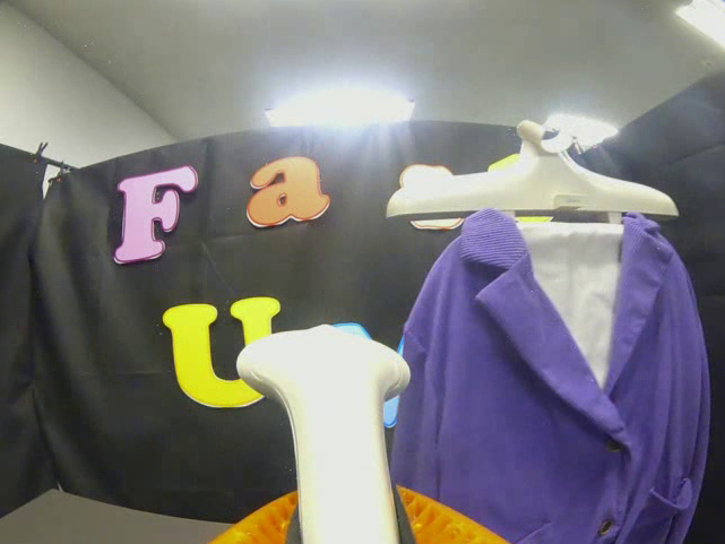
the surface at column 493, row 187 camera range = 40.6 centimetres
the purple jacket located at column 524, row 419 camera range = 30.9 centimetres
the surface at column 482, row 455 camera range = 30.3 centimetres
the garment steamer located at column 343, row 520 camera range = 8.9 centimetres
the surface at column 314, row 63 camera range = 222.4 centimetres
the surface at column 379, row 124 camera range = 110.7 centimetres
